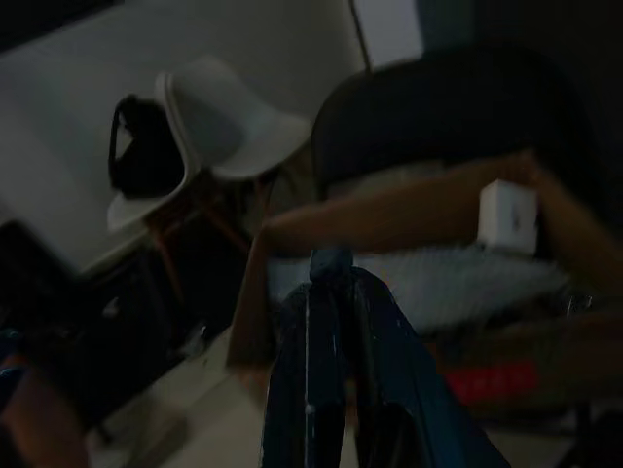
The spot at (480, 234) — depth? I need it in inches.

Approximately 21.3 in.

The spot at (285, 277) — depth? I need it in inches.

Approximately 23.6 in.

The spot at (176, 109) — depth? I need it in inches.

Approximately 50.4 in.

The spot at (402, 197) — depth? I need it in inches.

Approximately 23.5 in.

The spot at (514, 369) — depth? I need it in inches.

Approximately 14.7 in.

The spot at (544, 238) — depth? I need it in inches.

Approximately 20.4 in.

